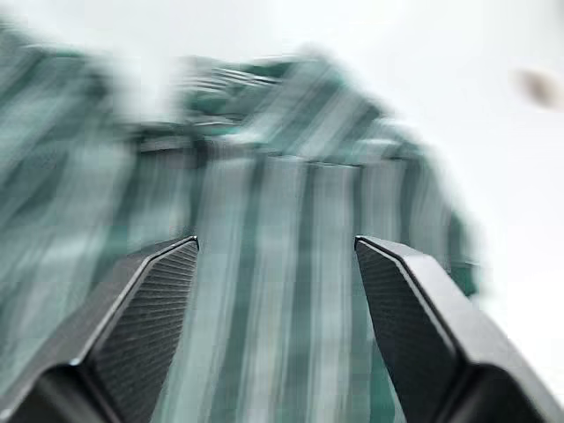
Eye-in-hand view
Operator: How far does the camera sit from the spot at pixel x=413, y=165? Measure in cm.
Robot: 20.8 centimetres.
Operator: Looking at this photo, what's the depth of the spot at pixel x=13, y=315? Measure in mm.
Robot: Approximately 129 millimetres.
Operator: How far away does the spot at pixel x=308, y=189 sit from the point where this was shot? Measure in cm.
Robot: Roughly 18.5 centimetres.
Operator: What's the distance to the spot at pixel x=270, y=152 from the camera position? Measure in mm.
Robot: 184 millimetres.
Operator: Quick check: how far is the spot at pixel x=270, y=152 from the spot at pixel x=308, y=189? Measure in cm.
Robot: Roughly 3.7 centimetres.
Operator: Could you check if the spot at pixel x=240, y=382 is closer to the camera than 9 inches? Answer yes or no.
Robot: yes
